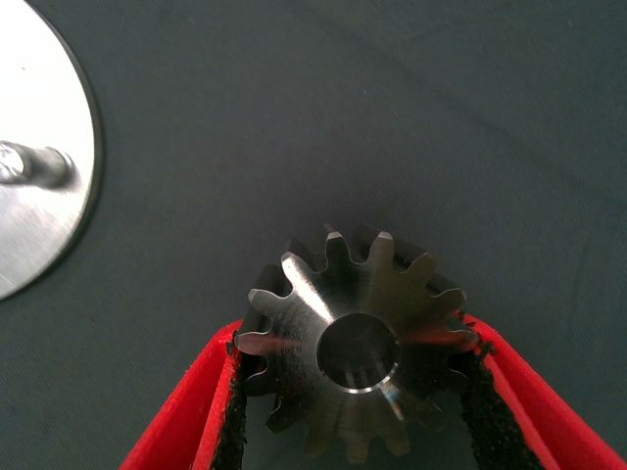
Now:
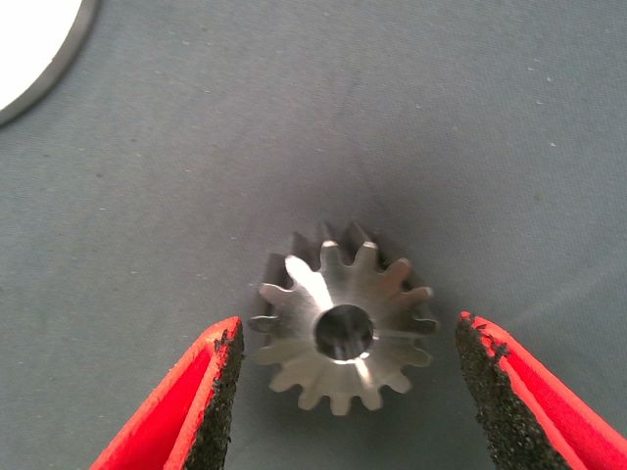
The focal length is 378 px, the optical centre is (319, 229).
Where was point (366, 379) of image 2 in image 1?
moved
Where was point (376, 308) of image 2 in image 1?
moved
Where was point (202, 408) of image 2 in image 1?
on the gripper
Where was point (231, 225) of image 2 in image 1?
hidden
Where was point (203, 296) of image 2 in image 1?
hidden
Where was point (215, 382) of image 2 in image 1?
on the gripper
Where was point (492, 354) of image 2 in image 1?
on the gripper
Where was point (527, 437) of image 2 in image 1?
on the gripper
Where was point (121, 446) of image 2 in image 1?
on the gripper
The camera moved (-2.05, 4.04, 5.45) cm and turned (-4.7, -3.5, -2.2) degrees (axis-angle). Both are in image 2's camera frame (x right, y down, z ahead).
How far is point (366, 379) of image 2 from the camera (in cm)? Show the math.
Same point in image 1: it moved, so can't triangulate
Depth by eye ≈ 9.9 cm
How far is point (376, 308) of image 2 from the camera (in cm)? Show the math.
Same point in image 1: it moved, so can't triangulate
Depth by eye ≈ 9.6 cm
